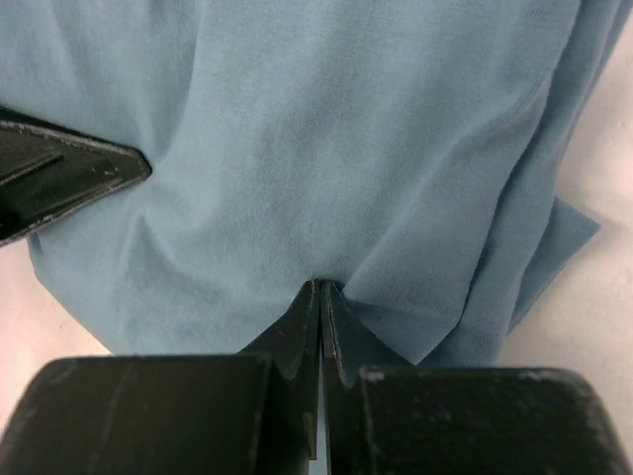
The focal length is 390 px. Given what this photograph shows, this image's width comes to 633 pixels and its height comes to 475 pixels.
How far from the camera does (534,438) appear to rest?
0.030 metres

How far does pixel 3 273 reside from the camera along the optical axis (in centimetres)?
33.2

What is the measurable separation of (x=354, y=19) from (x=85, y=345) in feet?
0.907

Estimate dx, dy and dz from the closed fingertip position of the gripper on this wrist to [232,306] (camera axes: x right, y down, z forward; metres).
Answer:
(-0.036, 0.008, 0.010)

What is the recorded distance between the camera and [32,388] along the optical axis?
0.033 meters

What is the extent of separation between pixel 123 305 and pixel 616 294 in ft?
0.642

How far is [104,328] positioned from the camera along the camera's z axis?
0.198 metres

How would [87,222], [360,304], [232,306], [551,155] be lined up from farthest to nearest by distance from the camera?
[87,222] → [232,306] → [360,304] → [551,155]

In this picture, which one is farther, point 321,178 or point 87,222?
point 87,222

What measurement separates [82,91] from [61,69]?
0.043 feet

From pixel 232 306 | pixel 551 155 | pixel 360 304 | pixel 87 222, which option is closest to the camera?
pixel 551 155

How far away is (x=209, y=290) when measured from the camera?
161mm

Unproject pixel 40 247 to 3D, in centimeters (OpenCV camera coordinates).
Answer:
(-15.5, 0.2, 21.0)

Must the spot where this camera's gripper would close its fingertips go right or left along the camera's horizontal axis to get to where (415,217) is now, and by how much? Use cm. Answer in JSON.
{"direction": "right", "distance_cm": 2.8}

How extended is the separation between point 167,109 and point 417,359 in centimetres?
13.4

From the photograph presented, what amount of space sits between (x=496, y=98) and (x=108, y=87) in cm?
15.3

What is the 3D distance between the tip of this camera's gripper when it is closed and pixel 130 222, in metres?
0.094

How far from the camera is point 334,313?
0.109 m

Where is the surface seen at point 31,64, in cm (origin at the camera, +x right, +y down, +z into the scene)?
(-13.1, -8.0, 17.2)

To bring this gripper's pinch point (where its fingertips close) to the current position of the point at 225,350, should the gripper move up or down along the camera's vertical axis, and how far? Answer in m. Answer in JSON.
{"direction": "down", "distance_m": 0.028}

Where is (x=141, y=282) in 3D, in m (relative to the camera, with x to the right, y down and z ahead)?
(-0.083, 0.018, 0.176)

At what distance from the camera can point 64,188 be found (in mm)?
178

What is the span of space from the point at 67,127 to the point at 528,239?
19.7cm

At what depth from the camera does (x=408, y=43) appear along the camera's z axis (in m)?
0.108

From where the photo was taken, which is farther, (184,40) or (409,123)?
(184,40)

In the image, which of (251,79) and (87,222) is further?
(87,222)

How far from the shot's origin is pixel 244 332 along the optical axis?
16.2cm
